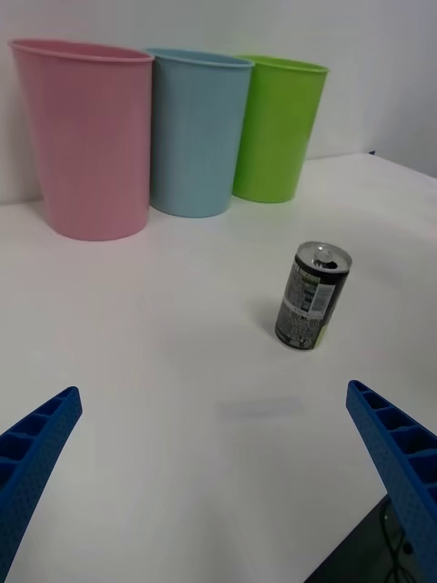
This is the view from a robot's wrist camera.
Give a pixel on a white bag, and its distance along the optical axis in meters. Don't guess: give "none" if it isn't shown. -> none
What distance separates the can at (311, 299) from the camera? Answer in meters. Don't guess: give "none" if it isn't shown. -> 0.336 m
Please estimate how far the point at (177, 360) lies from the point at (322, 484). Answer in meters. -> 0.164 m
Checking: how far is the point at (347, 431) from the point at (271, 82)? Answer in meters. -> 0.511 m
